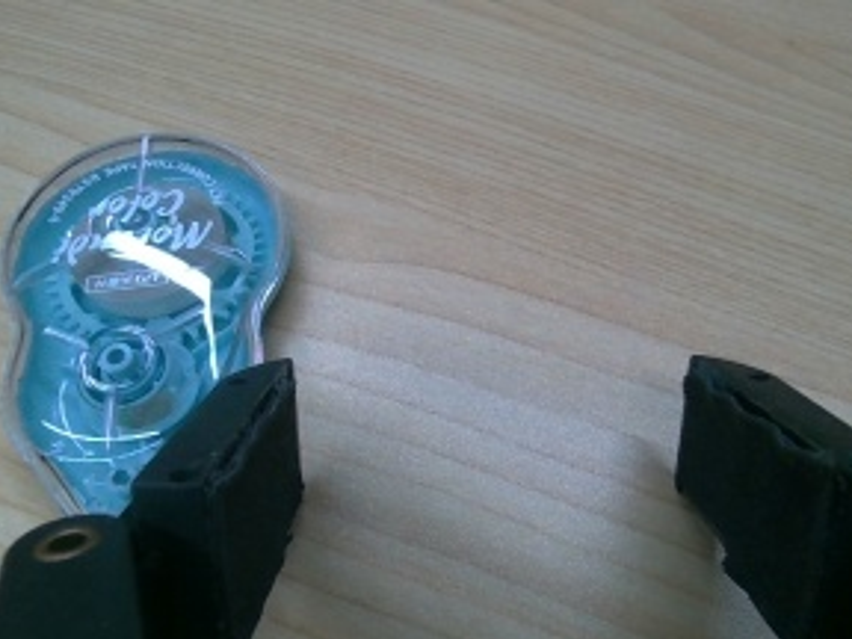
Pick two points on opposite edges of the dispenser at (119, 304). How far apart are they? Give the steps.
True size ≈ 6.3 cm
Edge pixels: (7, 422), (253, 166)
Size in the image = √((253 − 7)² + (422 − 166)²) = 355 px
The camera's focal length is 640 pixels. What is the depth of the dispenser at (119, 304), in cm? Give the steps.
Depth = focal length × true size ÷ size in the image = 640 × 6.3 ÷ 355 = 11.4 cm
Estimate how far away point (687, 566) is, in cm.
10.3
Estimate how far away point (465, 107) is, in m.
0.156
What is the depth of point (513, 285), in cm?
13.0
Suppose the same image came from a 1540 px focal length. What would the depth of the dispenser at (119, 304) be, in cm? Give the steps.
Depth = focal length × true size ÷ size in the image = 1540 × 6.3 ÷ 355 = 27.3 cm
